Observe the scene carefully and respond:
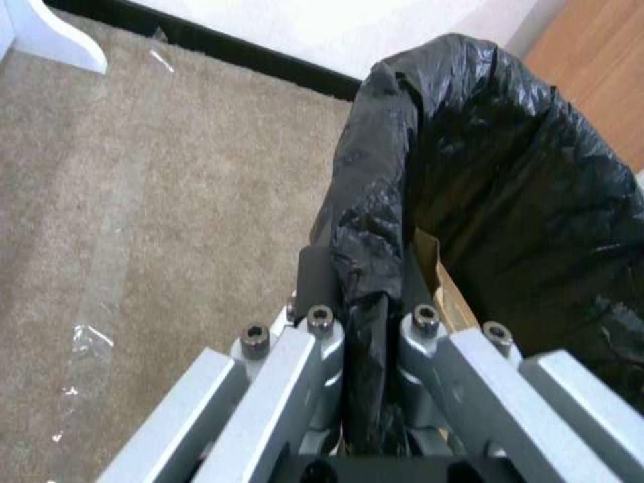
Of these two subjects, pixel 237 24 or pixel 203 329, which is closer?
pixel 203 329

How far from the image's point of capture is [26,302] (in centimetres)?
43.3

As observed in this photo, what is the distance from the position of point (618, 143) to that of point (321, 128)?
55.9 centimetres

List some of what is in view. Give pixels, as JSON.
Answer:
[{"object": "black bag", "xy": [376, 221]}]

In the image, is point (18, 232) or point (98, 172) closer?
point (18, 232)

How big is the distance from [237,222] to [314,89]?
1.173ft

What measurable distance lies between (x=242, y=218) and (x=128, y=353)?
0.794ft

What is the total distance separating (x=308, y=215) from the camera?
2.137 ft

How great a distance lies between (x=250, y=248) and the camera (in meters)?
0.579

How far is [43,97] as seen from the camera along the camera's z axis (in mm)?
555

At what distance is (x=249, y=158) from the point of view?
25.82 inches

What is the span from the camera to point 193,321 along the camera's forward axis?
49.6cm

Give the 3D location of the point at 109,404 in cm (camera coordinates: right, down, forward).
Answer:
(-27.2, 15.6, 41.9)

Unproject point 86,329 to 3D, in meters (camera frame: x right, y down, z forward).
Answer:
(-0.319, 0.089, 0.444)

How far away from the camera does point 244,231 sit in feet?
1.931

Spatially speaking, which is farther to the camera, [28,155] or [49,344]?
[28,155]

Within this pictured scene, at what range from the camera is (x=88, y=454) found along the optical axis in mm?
393

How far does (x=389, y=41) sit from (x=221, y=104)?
39.4cm
